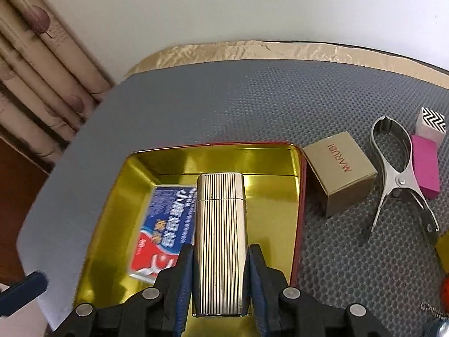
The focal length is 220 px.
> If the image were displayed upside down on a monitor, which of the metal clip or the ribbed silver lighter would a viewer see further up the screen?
The ribbed silver lighter.
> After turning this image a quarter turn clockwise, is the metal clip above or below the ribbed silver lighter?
Below.
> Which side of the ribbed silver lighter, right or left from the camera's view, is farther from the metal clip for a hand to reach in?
Left.
